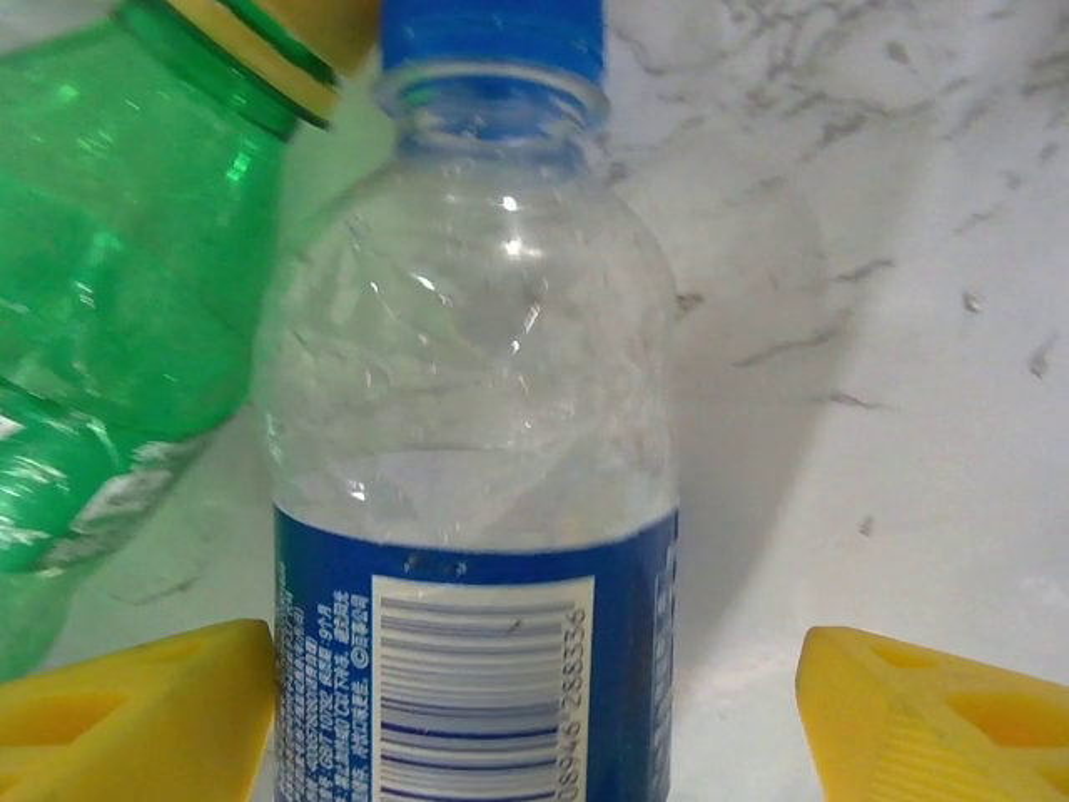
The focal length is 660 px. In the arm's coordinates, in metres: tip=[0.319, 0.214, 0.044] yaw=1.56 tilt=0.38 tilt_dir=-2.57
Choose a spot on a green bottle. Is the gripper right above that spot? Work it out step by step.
Green bottle: pixel (151, 121)
Where the gripper would land: (538, 660)
Gap right in the image ≈ -0.048 m
Gap up in the image ≈ 0.073 m
Image right, in the arm's axes = (cos(yaw), sin(yaw)) = (cos(1.56), sin(1.56)) = (0.011, 1.000)
Image up, in the arm's axes = (-sin(yaw), cos(yaw)) = (-1.000, 0.011)
Move = gap right × image right + gap up × image up = -0.048 × (0.011, 1.000) + 0.073 × (-1.000, 0.011) = (-0.074, -0.047) m
New position = tip + move = (0.319, 0.214) + (-0.074, -0.047) = (0.245, 0.167) m
Length of the move = √((-0.074)² + (-0.047)²) = 0.088 m
Lined up (within 0.02 m)? 0.088 ≥ 0.02, so no
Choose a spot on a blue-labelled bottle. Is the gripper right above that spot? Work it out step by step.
Blue-labelled bottle: pixel (461, 376)
Where the gripper would land: (538, 660)
Gap right in the image ≈ -0.005 m
Gap up in the image ≈ 0.042 m
Image right, in the arm's axes = (cos(yaw), sin(yaw)) = (cos(1.56), sin(1.56)) = (0.011, 1.000)
Image up, in the arm's axes = (-sin(yaw), cos(yaw)) = (-1.000, 0.011)
Move = gap right × image right + gap up × image up = -0.005 × (0.011, 1.000) + 0.042 × (-1.000, 0.011) = (-0.042, -0.005) m
New position = tip + move = (0.319, 0.214) + (-0.042, -0.005) = (0.277, 0.209) m
Length of the move = √((-0.042)² + (-0.005)²) = 0.042 m
Lined up (within 0.02 m)? 0.042 ≥ 0.02, so no
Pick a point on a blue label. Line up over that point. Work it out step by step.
Blue label: pixel (446, 675)
Where the gripper would land: (538, 660)
Gap right in the image ≈ -0.005 m
Gap up in the image ≈ 0.010 m, after correcting for the viewing angle (in raw pixels, the point is below the landing spot)
Image right, in the arm's axes = (cos(yaw), sin(yaw)) = (cos(1.56), sin(1.56)) = (0.011, 1.000)
Image up, in the arm's axes = (-sin(yaw), cos(yaw)) = (-1.000, 0.011)
Move = gap right × image right + gap up × image up = -0.005 × (0.011, 1.000) + 0.010 × (-1.000, 0.011) = (-0.010, -0.005) m
New position = tip + move = (0.319, 0.214) + (-0.010, -0.005) = (0.309, 0.209) m
Length of the move = √((-0.010)² + (-0.005)²) = 0.011 m
Lined up to begin with (within 0.02 m)? 0.011 < 0.02, so yes
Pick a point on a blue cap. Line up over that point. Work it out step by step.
Blue cap: pixel (558, 34)
Where the gripper would land: (538, 660)
Gap right in the image ≈ 0.003 m
Gap up in the image ≈ 0.083 m
Image right, in the arm's axes = (cos(yaw), sin(yaw)) = (cos(1.56), sin(1.56)) = (0.011, 1.000)
Image up, in the arm's axes = (-sin(yaw), cos(yaw)) = (-1.000, 0.011)
Move = gap right × image right + gap up × image up = 0.003 × (0.011, 1.000) + 0.083 × (-1.000, 0.011) = (-0.083, 0.004) m
New position = tip + move = (0.319, 0.214) + (-0.083, 0.004) = (0.236, 0.218) m
Length of the move = √((-0.083)² + 0.004²) = 0.083 m
Lined up to begin with (within 0.02 m)? 0.083 ≥ 0.02, so no
